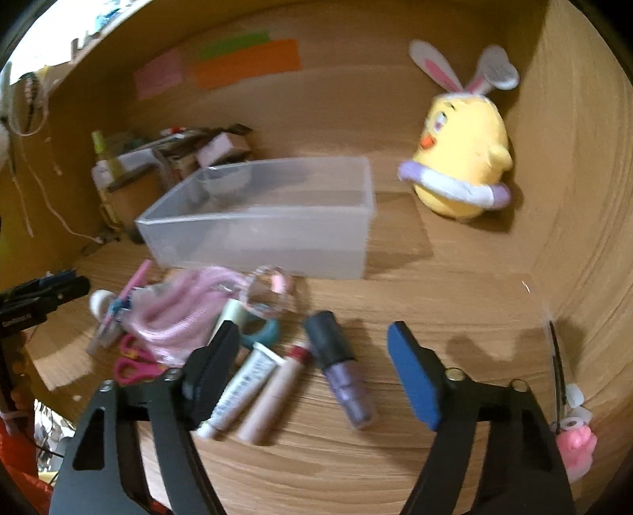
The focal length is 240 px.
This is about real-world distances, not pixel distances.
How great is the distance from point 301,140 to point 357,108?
116 mm

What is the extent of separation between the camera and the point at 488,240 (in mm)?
268

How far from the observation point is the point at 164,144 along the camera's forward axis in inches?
12.63

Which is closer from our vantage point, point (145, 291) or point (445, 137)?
point (145, 291)

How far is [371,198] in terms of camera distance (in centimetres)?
21.0

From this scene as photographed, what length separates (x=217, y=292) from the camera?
0.203 metres

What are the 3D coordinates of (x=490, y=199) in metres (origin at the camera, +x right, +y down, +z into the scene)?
(0.195, -0.066, 0.217)

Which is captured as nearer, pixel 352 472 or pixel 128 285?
pixel 352 472

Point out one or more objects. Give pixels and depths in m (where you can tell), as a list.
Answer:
- clear bead bracelet (265, 293)
- yellow chick plush (463, 166): 0.232 m
- wooden counter (415, 272): 0.238 m
- pink mesh pouch (177, 313)
- white tube (241, 392): 0.144 m
- beige tube (273, 397): 0.141 m

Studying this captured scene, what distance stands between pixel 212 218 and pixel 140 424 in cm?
19.8

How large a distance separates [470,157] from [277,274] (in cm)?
25.3

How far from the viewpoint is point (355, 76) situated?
1.037ft

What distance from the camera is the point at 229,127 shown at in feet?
1.327

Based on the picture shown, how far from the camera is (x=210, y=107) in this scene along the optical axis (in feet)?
1.250

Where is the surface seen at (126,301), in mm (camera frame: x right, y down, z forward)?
(-208, 47, 206)

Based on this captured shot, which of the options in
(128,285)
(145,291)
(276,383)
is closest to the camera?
(276,383)

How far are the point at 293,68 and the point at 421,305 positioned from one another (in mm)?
402

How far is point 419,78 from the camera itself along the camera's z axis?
0.957 ft
